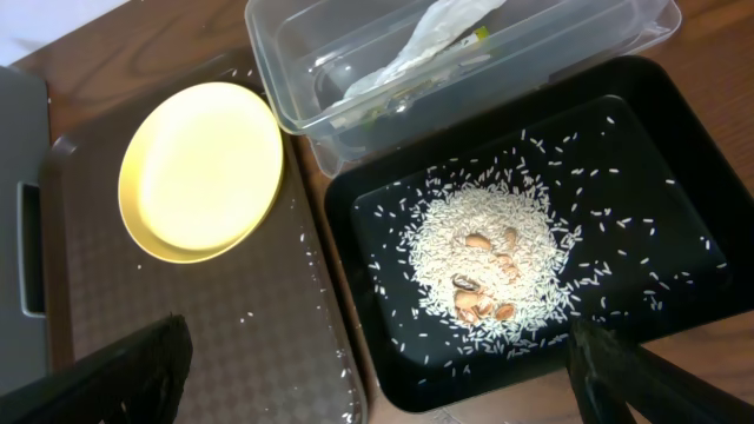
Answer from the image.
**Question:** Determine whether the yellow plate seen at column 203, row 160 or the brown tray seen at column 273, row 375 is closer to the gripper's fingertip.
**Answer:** The brown tray sits closer.

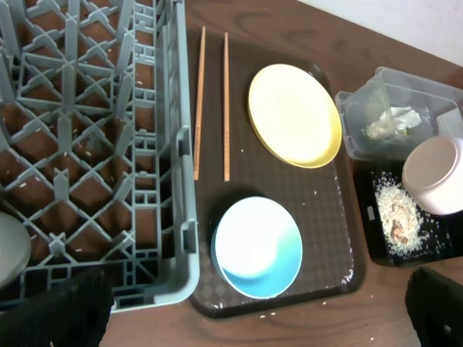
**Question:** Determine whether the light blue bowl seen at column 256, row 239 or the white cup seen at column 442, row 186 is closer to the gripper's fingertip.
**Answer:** The light blue bowl sits closer.

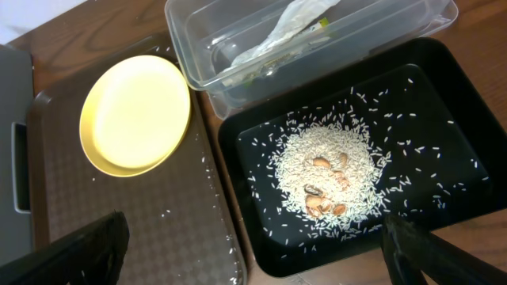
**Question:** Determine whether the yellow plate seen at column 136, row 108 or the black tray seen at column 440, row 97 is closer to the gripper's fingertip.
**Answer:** The black tray sits closer.

